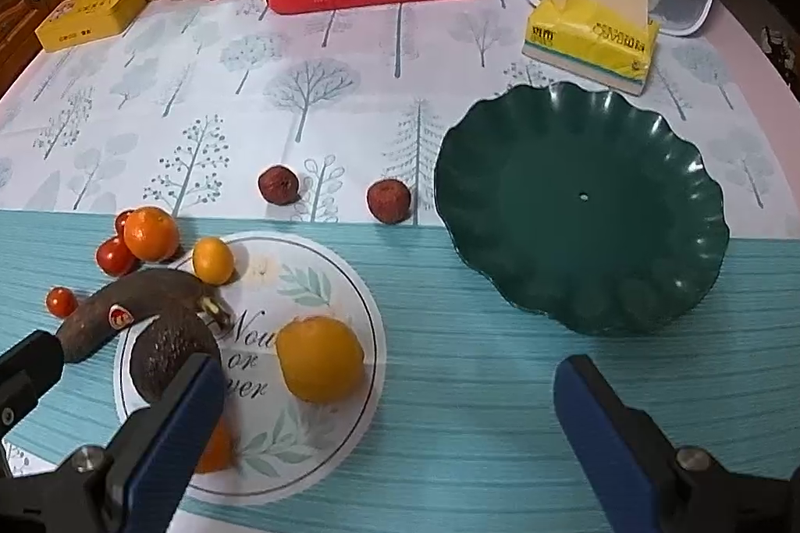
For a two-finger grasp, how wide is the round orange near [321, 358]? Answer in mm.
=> 49 mm
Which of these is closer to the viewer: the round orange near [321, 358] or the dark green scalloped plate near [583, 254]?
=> The round orange
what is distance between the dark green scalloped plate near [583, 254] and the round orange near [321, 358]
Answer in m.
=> 0.198 m
